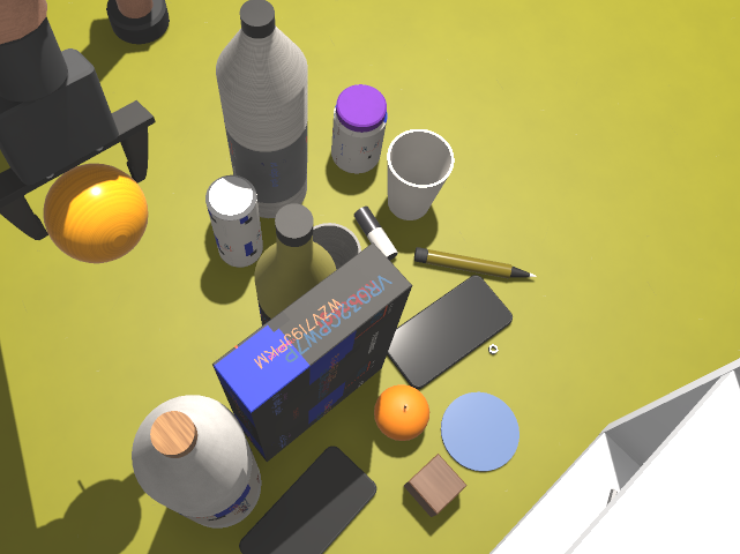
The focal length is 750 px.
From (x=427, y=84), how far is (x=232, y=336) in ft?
1.399

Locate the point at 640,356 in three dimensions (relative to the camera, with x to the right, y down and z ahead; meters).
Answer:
(0.313, 0.092, 0.890)

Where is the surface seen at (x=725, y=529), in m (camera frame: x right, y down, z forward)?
(0.251, 0.178, 0.543)

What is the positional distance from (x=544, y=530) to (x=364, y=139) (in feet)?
1.537

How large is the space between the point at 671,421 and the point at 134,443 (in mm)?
480

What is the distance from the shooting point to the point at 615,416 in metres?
0.861

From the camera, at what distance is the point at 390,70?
1012mm

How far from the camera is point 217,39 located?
3.310 feet

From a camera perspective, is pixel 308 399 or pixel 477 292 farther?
pixel 477 292

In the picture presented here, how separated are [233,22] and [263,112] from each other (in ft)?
1.236

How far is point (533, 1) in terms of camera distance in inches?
42.30

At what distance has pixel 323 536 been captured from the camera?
30.66 inches

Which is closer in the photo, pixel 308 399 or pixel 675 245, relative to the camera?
pixel 308 399

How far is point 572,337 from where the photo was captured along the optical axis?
892 mm

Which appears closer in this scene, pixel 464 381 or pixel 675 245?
pixel 464 381

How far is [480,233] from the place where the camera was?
0.932 m

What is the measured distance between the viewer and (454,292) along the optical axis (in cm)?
89.2

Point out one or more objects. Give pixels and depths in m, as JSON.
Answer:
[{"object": "can", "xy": [234, 219], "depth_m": 0.770}, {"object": "jar", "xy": [358, 128], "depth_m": 0.854}, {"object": "bottle", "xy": [196, 461], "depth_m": 0.535}]
